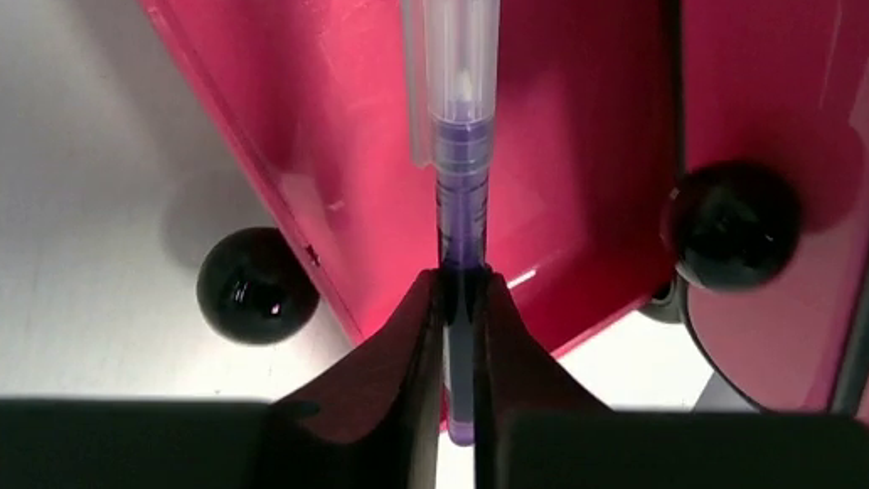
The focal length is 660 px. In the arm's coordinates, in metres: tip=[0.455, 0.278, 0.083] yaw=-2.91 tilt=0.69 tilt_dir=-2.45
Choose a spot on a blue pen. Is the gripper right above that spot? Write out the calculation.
Blue pen: pixel (450, 142)
Spot straight below the gripper: (462, 284)
Gap right in the image ≈ -0.003 m
Gap up in the image ≈ 0.039 m
Image right, in the arm's axes = (cos(yaw), sin(yaw)) = (cos(-2.91), sin(-2.91)) = (-0.973, -0.230)
Image up, in the arm's axes = (-sin(yaw), cos(yaw)) = (0.230, -0.973)
Move = gap right * image right + gap up * image up = -0.003 * (-0.973, -0.230) + 0.039 * (0.230, -0.973) = (0.012, -0.037) m
New position = tip + move = (0.455, 0.278) + (0.012, -0.037) = (0.467, 0.241) m
Distance to move = sqrt(0.012^2 + (-0.037)^2) = 0.039 m
Lined up (within 0.02 m)? 0.039 >= 0.02, so no
